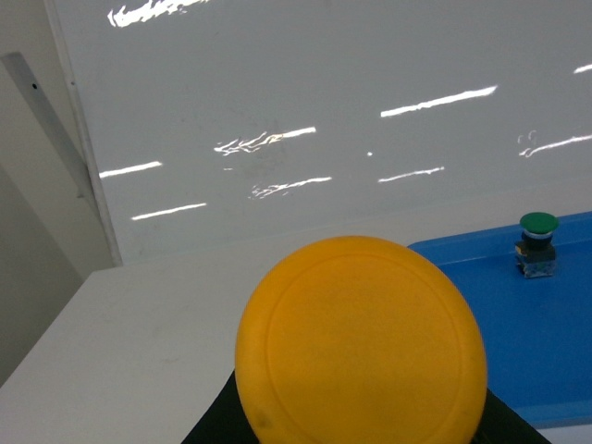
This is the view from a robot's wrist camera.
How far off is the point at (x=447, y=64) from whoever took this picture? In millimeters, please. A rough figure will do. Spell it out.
Six hundred thirty-four millimetres.
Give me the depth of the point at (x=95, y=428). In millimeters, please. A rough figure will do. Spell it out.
Four hundred twenty-three millimetres.
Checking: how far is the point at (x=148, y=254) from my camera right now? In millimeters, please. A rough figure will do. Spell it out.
Seven hundred forty-seven millimetres.
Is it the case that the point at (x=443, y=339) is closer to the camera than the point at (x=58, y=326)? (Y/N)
Y.
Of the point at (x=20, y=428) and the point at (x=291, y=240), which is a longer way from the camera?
The point at (x=291, y=240).
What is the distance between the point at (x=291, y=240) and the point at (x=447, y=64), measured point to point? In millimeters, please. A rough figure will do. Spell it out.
Four hundred eleven millimetres.
